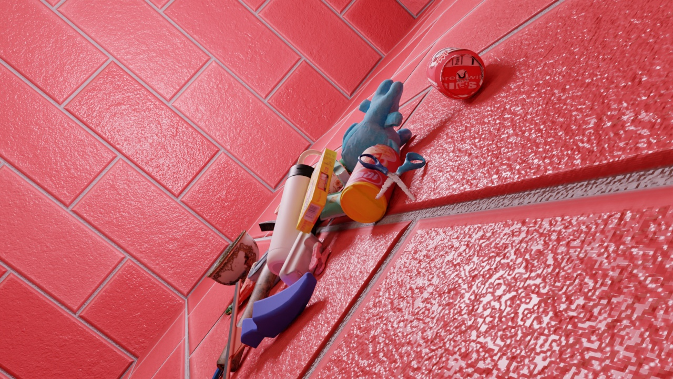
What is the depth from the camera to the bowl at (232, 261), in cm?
129.4
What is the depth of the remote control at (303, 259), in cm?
77.9
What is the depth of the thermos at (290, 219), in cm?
90.8
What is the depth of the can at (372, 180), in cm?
71.5
